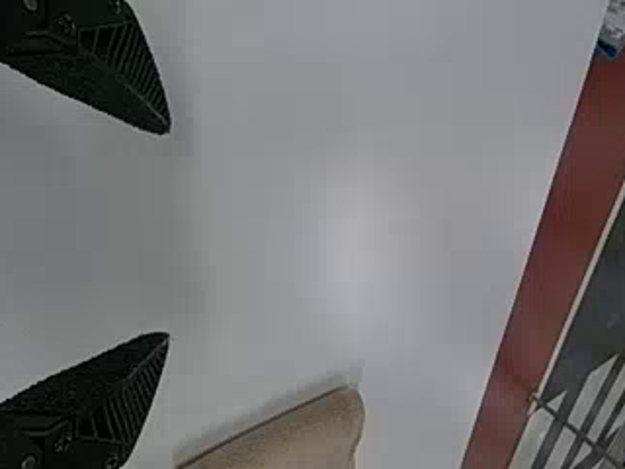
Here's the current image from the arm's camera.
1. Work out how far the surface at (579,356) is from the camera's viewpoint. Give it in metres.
3.293 metres
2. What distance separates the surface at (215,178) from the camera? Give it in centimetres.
25.3 centimetres
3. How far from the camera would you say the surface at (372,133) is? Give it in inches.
11.7 inches
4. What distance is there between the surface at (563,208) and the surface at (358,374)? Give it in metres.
2.242 metres
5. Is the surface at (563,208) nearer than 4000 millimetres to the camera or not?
Yes
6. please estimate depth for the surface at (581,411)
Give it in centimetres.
406.4 centimetres
